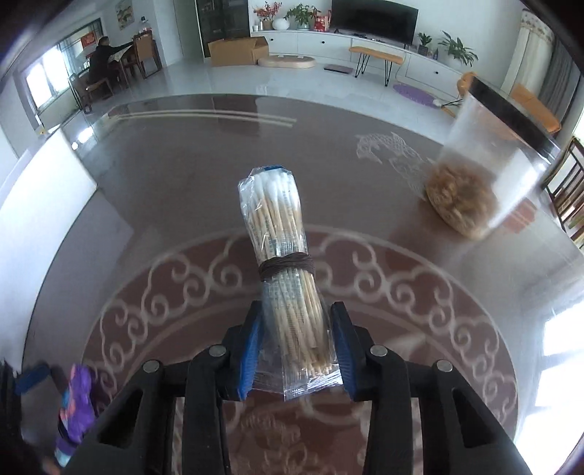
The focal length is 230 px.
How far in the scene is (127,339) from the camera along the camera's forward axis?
105mm

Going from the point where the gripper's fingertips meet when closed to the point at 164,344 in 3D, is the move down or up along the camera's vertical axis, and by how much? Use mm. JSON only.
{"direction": "down", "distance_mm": 19}

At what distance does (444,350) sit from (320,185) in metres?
0.14

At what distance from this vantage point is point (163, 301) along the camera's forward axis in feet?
0.39

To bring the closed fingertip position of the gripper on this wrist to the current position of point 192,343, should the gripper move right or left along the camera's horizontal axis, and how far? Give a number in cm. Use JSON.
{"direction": "left", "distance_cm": 5.9}

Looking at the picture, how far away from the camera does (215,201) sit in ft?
0.51

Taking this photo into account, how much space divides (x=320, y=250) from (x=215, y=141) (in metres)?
0.15

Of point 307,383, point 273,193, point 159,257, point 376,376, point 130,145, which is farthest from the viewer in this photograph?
point 130,145

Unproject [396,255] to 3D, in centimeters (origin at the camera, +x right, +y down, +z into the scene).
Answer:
(6.5, 0.4, 13.6)

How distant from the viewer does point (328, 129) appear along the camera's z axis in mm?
205

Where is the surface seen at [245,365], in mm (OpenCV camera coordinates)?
(-18, 41, 71)

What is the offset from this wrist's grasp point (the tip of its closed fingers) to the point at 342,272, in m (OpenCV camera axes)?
(0.026, -0.023, 0.001)

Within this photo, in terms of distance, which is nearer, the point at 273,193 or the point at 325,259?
the point at 273,193

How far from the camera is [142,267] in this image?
0.13 metres

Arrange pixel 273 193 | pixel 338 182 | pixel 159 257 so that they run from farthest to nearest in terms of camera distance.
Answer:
pixel 338 182 → pixel 159 257 → pixel 273 193

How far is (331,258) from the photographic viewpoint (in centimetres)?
13.5

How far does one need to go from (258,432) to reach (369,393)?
0.07 m

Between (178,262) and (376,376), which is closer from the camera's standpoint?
(376,376)

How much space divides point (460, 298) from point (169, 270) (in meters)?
0.20

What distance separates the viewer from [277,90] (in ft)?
4.67

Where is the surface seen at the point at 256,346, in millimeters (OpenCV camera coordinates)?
(-17, 40, 87)

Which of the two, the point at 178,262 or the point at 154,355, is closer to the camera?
the point at 154,355

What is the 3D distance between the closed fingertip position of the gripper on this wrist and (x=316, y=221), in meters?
0.06

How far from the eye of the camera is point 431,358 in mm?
103

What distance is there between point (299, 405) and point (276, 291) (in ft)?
0.20

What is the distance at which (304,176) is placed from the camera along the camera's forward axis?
0.17 m

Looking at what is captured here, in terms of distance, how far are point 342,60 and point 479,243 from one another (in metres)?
2.54
